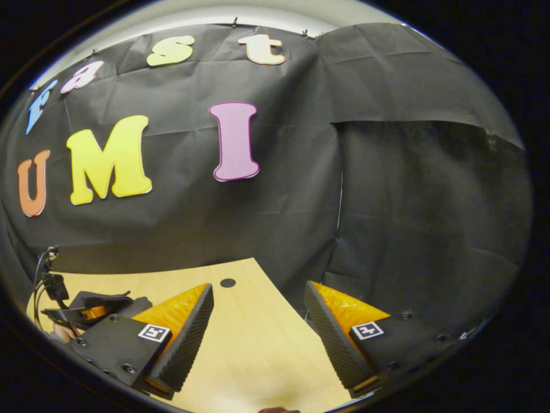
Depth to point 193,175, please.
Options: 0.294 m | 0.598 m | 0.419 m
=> 0.598 m
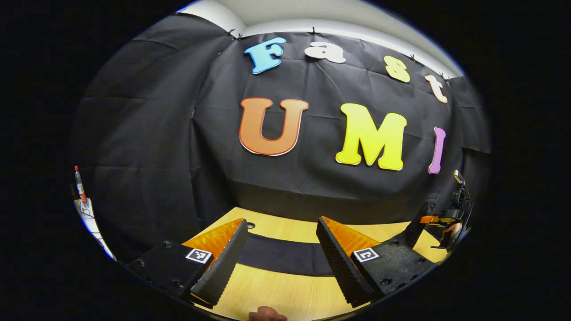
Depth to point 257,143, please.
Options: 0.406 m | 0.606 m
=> 0.606 m
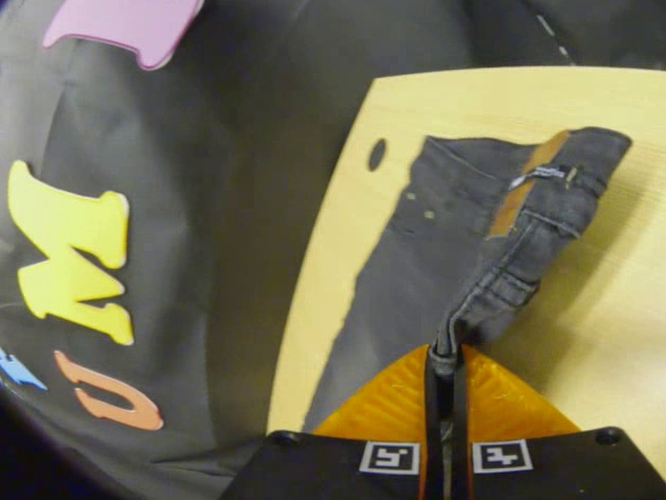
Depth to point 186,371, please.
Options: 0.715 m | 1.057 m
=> 0.715 m
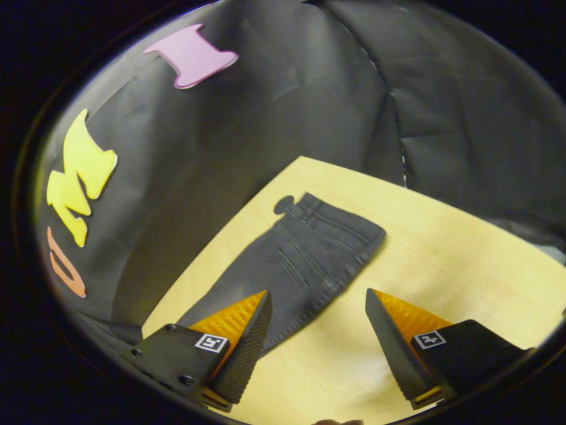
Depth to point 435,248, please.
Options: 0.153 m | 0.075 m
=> 0.153 m
